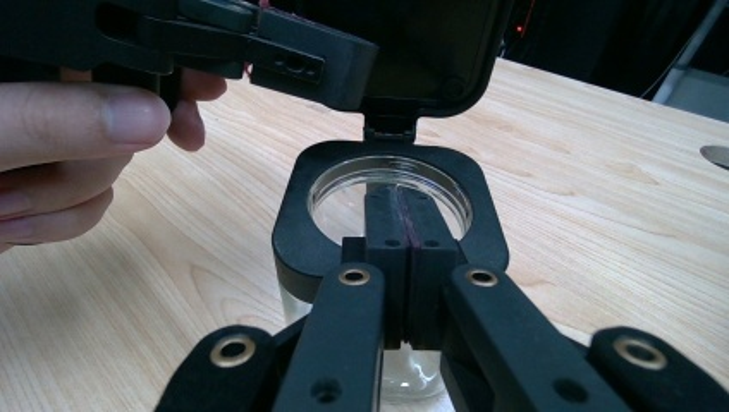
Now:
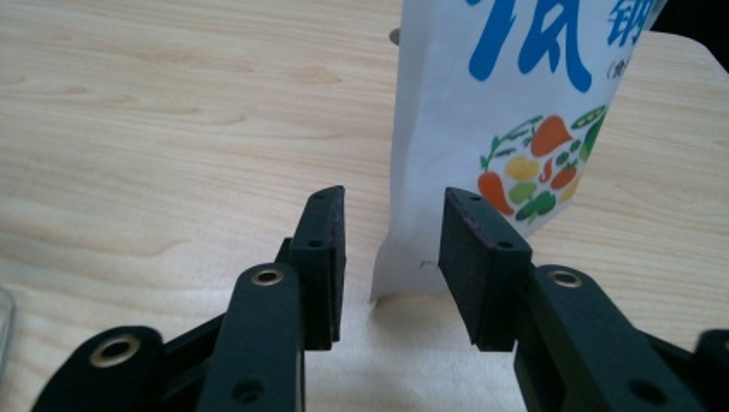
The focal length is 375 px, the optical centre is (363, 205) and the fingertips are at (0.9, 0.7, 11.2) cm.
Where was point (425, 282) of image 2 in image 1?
out of view
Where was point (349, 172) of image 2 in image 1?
[691, 274]
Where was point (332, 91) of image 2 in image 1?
[652, 191]
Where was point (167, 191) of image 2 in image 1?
[523, 236]
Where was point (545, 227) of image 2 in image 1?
out of view
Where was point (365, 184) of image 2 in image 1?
[712, 291]
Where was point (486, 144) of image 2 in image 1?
out of view
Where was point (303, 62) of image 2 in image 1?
[615, 157]
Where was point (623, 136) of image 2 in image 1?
out of view
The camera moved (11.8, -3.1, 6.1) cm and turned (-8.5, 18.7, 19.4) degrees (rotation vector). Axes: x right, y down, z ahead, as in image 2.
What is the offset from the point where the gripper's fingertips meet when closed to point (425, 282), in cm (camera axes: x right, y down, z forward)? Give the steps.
Same point in image 1: out of view, so can't triangulate
Depth by eye ≈ 15.3 cm
Right of the camera = (x − centre x) × depth / focal length = (425 − 363) × 15.3 / 375 = 2.5 cm
Down from the camera = (y − centre y) × depth / focal length = (282 − 205) × 15.3 / 375 = 3.1 cm
Offset = (right, down, depth) − fingertips = (2.5, 3.1, 15.3) − (0.9, 0.7, 11.2) = (1.6, 2.4, 4.1) cm
If I closed now, would that point be between the fingertips? no
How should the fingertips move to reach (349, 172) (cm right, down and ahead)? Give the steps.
Same point in image 1: (691, 274)
Lens distortion: small
Without the rotation = (691, 274) rotated by (8.5, -18.7, -19.4) degrees = (515, 137)
Shift in x = 515 − 349 = 166 px
Pixels from centre = 515 − 363 = 152 px
Depth = (focal length × move right − pixels from centre × move ahead) / shift = (375 × 11.8 − 152 × 6.1) / 166 = (4425 − 927.2) / 166 = 3497.8 / 166 = 21.1 cm
Right of the camera = (x − centre x) × depth / focal length = (349 − 363) × 21.1 / 375 = -0.8 cm
Down from the camera = (y − centre y) × depth / focal length = (172 − 205) × 21.1 / 375 = -1.9 cm
Offset = (right, down, depth) − fingertips = (-0.8, -1.9, 21.1) − (0.9, 0.7, 11.2) = (-1.7, -2.6, 9.9) cm
If I closed now, would that point be between the fingertips? no
